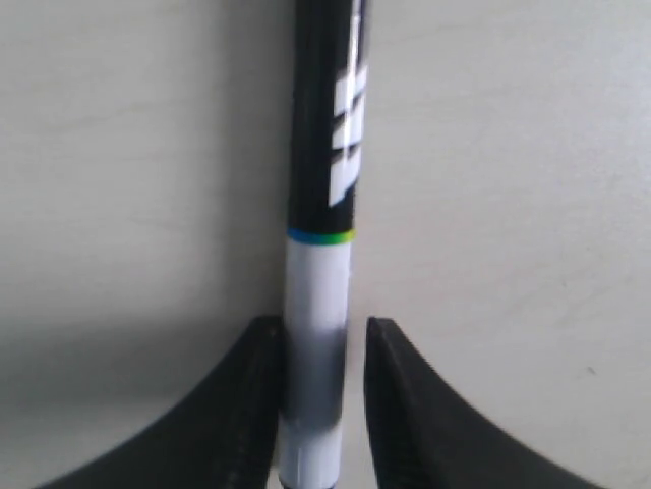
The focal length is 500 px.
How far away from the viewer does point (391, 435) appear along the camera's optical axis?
3.54 inches

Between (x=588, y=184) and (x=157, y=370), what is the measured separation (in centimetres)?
11.3

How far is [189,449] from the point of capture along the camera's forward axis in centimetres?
6.6

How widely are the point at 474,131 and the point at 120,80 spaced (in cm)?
7.6

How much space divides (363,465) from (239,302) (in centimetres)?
6.1

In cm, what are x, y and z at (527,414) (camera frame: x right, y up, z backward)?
(5.8, -5.4, -14.3)

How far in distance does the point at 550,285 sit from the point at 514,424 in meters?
0.043

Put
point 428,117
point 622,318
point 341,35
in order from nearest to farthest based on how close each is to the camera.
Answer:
point 341,35, point 428,117, point 622,318

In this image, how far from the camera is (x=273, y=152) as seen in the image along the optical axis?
4.23 inches

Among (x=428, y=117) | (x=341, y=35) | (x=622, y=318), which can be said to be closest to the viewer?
(x=341, y=35)

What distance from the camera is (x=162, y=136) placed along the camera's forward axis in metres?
0.103

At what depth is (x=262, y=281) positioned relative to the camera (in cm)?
11.6

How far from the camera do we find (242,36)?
0.327 feet

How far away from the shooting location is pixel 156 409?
0.122 meters

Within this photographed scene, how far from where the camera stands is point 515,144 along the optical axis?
11.7cm

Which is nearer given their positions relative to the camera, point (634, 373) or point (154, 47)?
point (154, 47)

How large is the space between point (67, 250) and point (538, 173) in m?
0.108

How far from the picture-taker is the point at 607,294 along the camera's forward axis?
0.135 meters

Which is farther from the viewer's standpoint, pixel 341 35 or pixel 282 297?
pixel 282 297

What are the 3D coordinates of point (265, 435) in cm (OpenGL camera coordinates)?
(-1.1, -4.1, -9.7)

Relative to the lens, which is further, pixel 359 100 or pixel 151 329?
pixel 151 329

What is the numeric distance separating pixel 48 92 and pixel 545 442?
15.6 centimetres

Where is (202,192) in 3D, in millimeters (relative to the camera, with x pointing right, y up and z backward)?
(-26, 6, -108)
